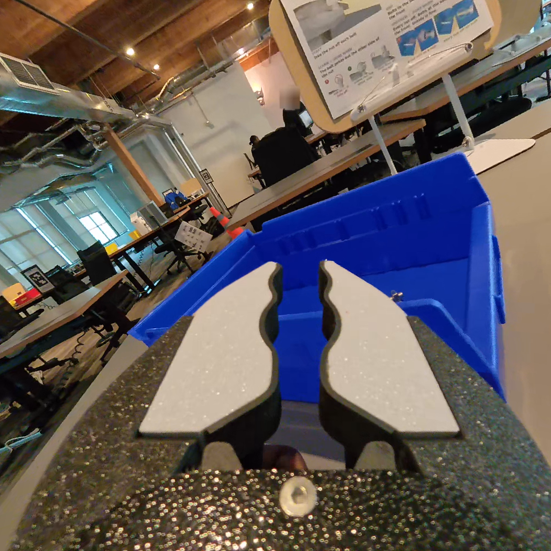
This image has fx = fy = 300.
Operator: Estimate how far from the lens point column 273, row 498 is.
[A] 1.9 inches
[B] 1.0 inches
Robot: [A] 1.9 inches
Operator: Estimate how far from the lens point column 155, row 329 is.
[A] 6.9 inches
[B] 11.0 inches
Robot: [B] 11.0 inches
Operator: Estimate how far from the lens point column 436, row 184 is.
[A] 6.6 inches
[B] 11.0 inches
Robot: [B] 11.0 inches
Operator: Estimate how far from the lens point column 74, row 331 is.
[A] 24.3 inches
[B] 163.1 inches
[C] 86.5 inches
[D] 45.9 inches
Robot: [C] 86.5 inches
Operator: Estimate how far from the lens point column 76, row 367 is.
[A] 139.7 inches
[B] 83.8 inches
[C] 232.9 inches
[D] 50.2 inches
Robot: [A] 139.7 inches
